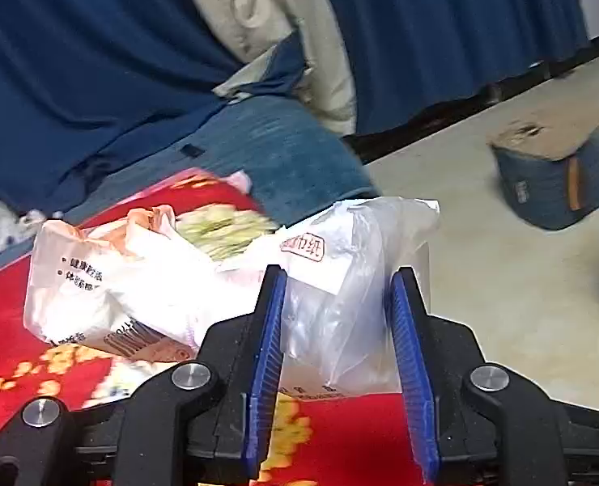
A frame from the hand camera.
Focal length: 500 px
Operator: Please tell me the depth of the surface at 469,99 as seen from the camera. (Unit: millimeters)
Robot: 1957
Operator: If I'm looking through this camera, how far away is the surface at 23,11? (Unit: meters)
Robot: 1.426
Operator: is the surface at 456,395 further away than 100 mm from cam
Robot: No.
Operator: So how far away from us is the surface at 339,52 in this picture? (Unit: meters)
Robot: 1.747
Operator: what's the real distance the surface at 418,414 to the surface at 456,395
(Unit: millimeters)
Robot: 7
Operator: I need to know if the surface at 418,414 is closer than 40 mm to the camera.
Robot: No.
